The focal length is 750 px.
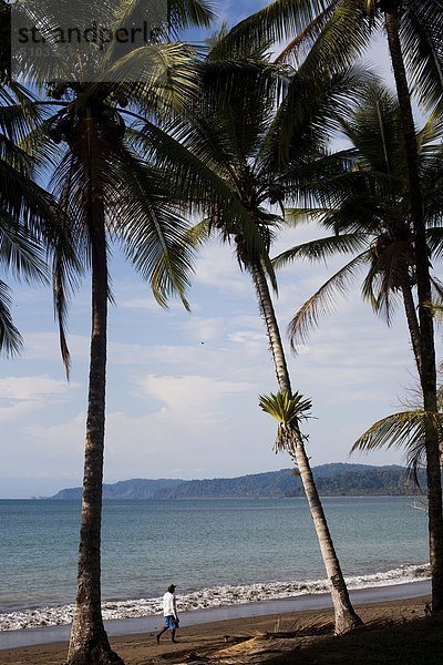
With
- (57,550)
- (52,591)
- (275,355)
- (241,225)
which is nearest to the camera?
(241,225)

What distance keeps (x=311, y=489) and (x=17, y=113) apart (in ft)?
26.9

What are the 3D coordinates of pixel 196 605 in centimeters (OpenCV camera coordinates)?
(-79, 868, 2386)

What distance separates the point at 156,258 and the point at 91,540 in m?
4.50

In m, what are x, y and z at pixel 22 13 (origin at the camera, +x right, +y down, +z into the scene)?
(-2.99, -4.78, 11.27)

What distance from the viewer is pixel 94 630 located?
10641mm

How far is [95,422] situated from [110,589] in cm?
2102

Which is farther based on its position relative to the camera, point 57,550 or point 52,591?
point 57,550

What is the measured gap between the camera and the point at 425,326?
40.1ft

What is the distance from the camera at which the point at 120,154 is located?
466 inches

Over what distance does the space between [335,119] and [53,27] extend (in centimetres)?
570

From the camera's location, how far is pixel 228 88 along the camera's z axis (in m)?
12.7

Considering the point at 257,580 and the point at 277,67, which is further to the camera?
the point at 257,580

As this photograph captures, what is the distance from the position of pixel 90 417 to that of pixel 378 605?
45.1 ft

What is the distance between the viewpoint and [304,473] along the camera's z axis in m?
13.6

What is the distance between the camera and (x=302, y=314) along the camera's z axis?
19.2 meters

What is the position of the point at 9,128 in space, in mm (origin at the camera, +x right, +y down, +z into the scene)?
(-3348, -3226, 11844)

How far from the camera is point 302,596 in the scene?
25594mm

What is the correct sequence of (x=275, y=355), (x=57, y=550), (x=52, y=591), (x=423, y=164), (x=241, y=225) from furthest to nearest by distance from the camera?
(x=57, y=550) > (x=52, y=591) > (x=423, y=164) > (x=275, y=355) > (x=241, y=225)

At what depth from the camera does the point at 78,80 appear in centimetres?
1185

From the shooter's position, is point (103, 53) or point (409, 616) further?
point (409, 616)

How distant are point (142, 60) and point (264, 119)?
16.6ft

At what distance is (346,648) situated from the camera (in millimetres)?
7496
